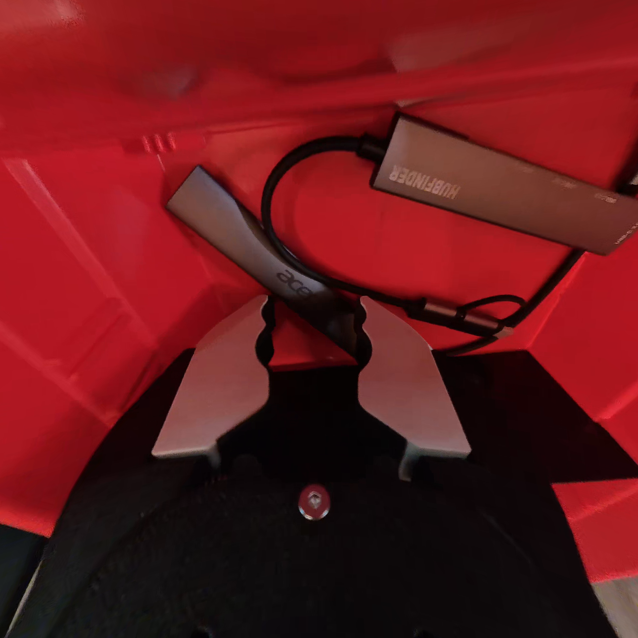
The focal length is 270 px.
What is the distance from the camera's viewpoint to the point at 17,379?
56mm

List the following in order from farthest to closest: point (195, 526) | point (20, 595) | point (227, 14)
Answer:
point (20, 595) → point (195, 526) → point (227, 14)

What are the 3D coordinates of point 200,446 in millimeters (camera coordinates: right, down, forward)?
(-28, 30, 63)

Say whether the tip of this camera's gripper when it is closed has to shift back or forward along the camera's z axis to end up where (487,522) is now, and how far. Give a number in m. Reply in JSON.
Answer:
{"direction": "back", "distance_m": 0.094}

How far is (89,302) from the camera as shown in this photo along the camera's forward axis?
71 millimetres

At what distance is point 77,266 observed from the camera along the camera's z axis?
6.8 cm

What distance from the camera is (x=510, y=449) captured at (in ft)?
0.204

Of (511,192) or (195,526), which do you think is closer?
(195,526)

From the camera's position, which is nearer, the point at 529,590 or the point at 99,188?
the point at 529,590

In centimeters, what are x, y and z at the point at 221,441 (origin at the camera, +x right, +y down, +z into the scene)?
(-2.3, 2.9, 6.4)

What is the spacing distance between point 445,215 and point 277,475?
0.136 meters

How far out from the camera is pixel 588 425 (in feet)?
0.436

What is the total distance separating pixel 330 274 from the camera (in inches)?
5.23

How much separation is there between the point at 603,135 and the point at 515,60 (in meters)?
0.091

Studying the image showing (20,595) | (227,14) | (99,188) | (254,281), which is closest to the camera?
(227,14)

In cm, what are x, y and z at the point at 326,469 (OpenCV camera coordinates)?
(0.3, 6.9, 12.2)

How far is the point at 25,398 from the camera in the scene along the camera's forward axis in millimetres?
58

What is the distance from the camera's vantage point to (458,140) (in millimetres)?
83

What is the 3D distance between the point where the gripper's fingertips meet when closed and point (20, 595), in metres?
0.854

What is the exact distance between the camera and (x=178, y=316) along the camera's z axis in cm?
10.9

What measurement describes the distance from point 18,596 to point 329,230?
2.916ft

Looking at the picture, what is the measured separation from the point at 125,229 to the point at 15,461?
63mm

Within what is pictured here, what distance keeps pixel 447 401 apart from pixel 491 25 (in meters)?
0.073

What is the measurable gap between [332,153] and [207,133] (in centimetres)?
4.4

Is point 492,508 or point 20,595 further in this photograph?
point 20,595

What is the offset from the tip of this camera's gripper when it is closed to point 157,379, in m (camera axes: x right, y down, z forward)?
(-0.047, 0.028, -0.063)

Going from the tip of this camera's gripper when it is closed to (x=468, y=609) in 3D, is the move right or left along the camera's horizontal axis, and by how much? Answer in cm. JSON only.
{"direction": "right", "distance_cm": 2.3}
